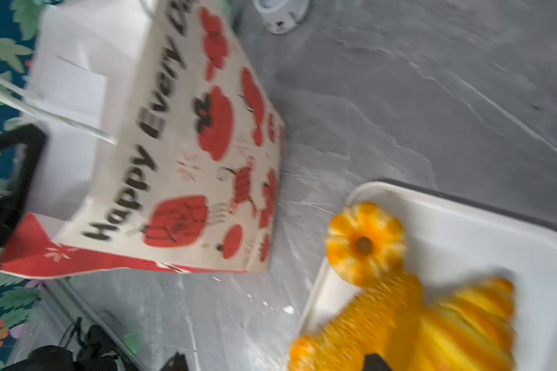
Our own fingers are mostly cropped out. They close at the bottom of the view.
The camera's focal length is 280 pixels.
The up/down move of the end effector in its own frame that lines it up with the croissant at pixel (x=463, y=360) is 123 mm down.
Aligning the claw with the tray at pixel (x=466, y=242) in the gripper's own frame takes 208 mm right and 71 mm down.
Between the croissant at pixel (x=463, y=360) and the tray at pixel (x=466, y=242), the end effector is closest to the croissant.
